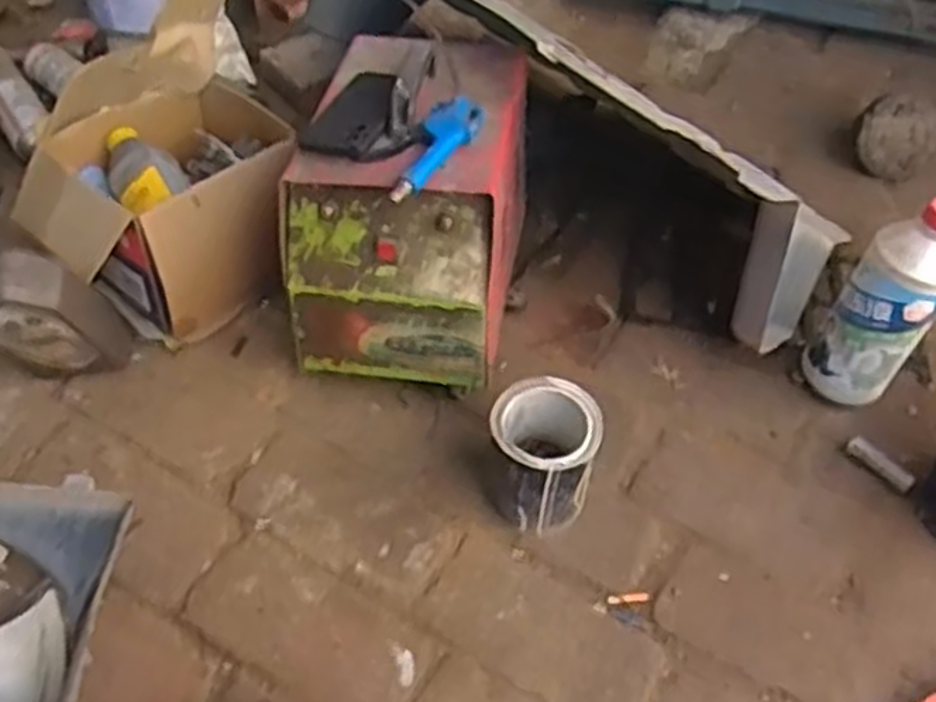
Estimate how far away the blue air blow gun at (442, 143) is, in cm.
92.7
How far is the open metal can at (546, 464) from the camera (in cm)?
96.1
